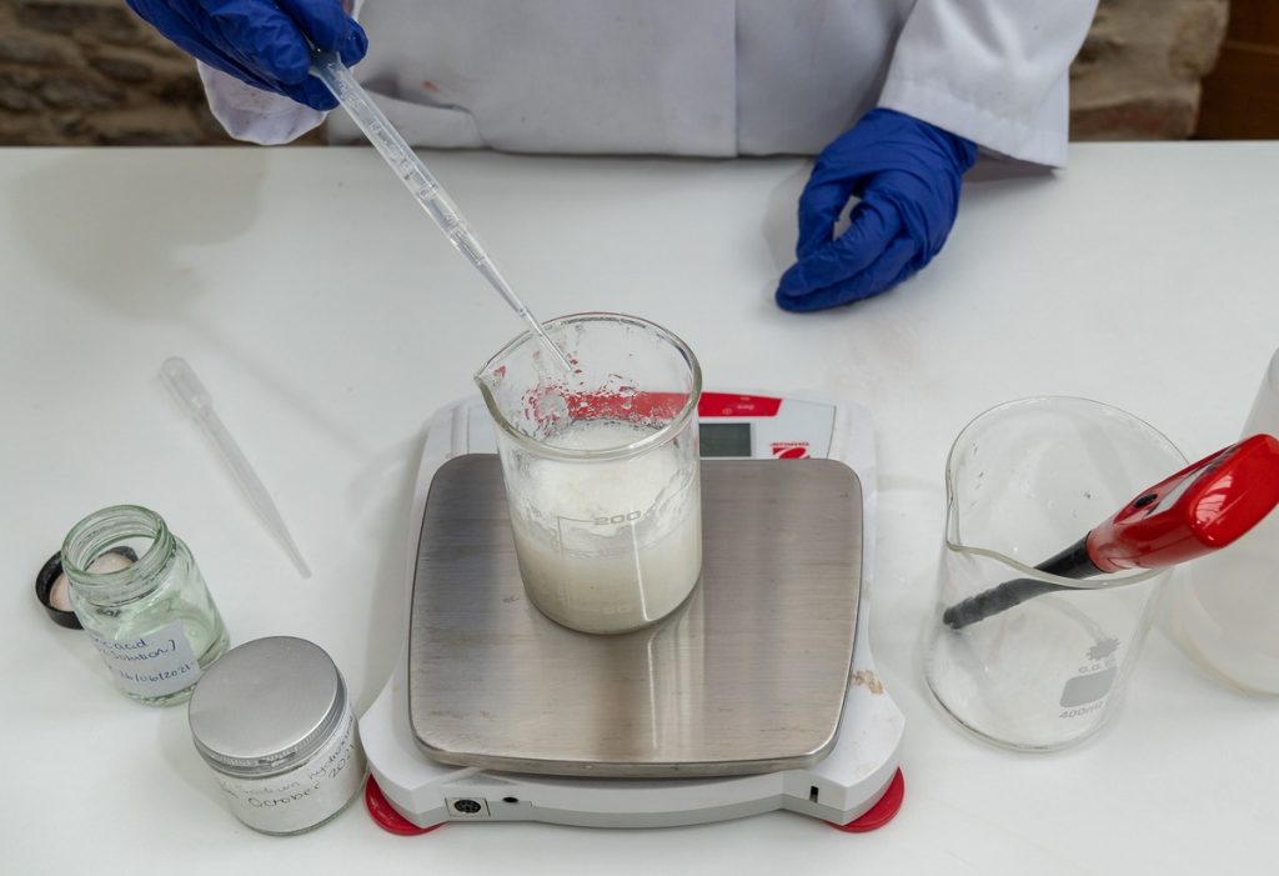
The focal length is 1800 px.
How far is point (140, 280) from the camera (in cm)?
87.1
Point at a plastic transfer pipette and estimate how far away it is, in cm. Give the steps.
Position in the image: (421, 184)
Edges: (316, 51), (570, 371)
Size in pixels = √((570 - 316)² + (371 - 51)²) = 409 px
True size ≈ 15.4 cm
Distance = focal length · true size / size in pixels = 1800 · 15.4 / 409 = 67.8 cm
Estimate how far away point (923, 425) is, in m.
0.773
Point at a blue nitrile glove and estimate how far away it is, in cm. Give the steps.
Position in the image: (884, 209)
Edges: (795, 309), (941, 129)
Size in pixels = √((941 - 795)² + (309 - 129)²) = 232 px
True size ≈ 10.6 cm
Distance = focal length · true size / size in pixels = 1800 · 10.6 / 232 = 82.2 cm
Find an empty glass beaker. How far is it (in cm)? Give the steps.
Position in the image: (1017, 532)
Edges: (1014, 747), (1066, 399)
Size in pixels = √((1066 - 1014)² + (747 - 399)²) = 352 px
True size ≈ 13.1 cm
Distance = focal length · true size / size in pixels = 1800 · 13.1 / 352 = 67.0 cm
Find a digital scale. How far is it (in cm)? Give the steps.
Position in the image: (655, 685)
Edges: (360, 722), (866, 600)
Size in pixels = √((866 - 360)² + (722 - 600)²) = 520 px
True size ≈ 18.8 cm
Distance = focal length · true size / size in pixels = 1800 · 18.8 / 520 = 65.1 cm
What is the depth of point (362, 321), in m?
0.838
